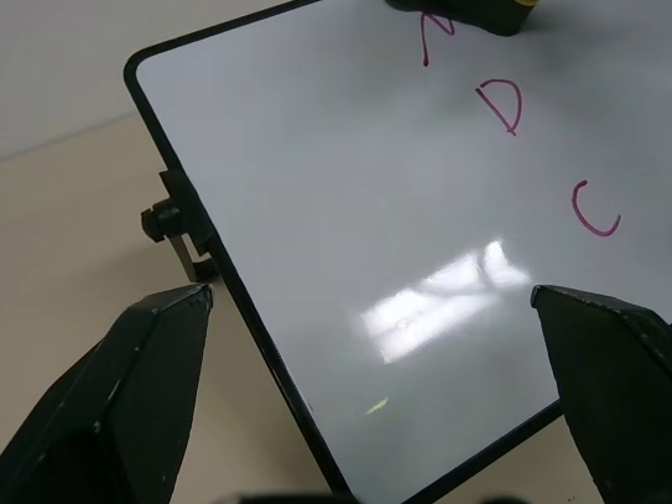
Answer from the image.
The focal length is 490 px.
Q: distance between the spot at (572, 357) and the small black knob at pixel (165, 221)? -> 5.3 in
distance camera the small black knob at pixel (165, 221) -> 6.7 in
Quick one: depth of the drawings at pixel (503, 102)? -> 8.2 in
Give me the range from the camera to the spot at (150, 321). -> 2.9 in
